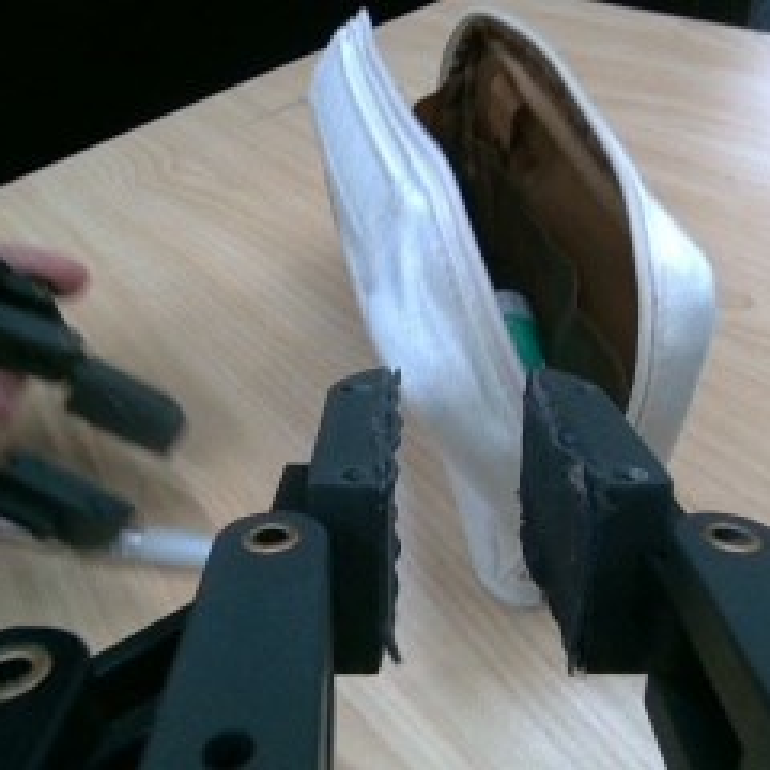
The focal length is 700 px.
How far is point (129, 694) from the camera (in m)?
0.06
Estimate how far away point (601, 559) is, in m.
0.07
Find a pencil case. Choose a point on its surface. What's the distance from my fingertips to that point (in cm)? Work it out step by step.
Where the fingertips would meet: pixel (457, 425), depth ≈ 11.2 cm
Pencil case: pixel (495, 206), depth ≈ 26.2 cm
Forward = object depth − fingertip depth = 26.2 − 11.2 = 15.0 cm
Right of the fingertips ≈ 2.6 cm
Down from the fingertips ≈ -7.3 cm
Straight-line distance = √(forward² + right² + down²) = √(15.0² + 2.6² + (-7.3)²) = 16.9 cm
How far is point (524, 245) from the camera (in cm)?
23.8
